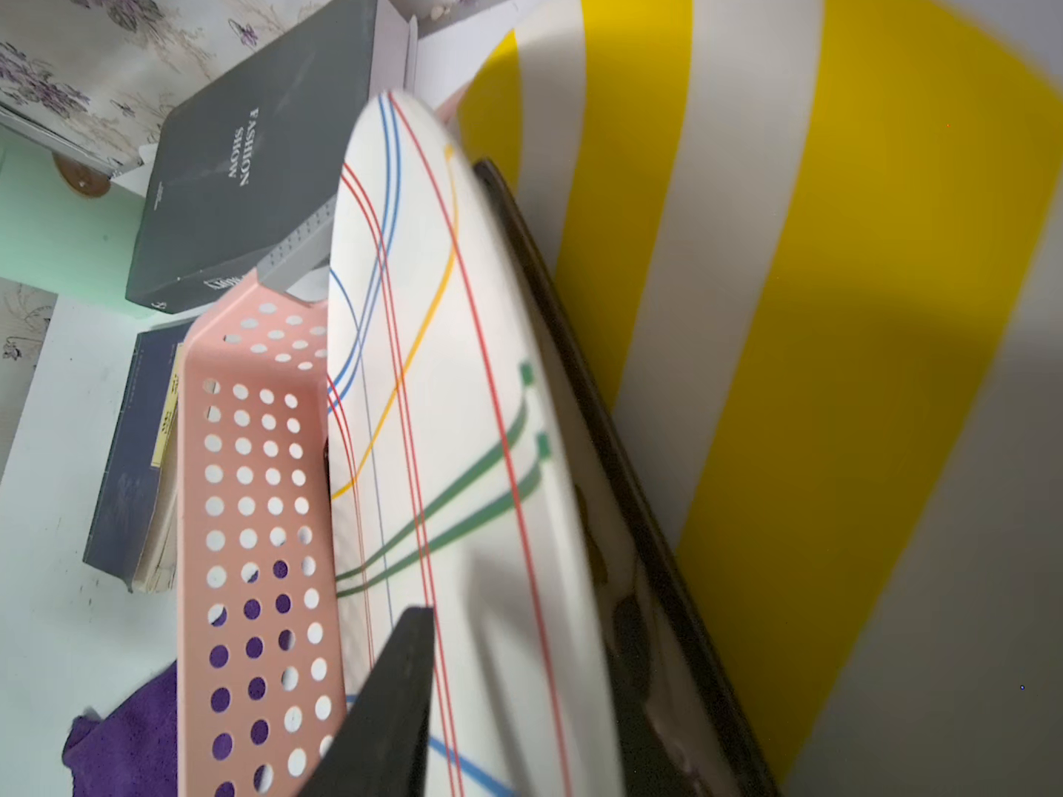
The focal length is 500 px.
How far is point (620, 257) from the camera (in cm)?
12.7
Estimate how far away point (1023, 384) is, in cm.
6.4
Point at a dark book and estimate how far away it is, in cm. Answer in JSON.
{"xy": [131, 529], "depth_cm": 38.2}
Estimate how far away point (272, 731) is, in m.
0.214
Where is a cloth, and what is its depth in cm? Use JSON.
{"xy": [121, 752], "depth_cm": 31.7}
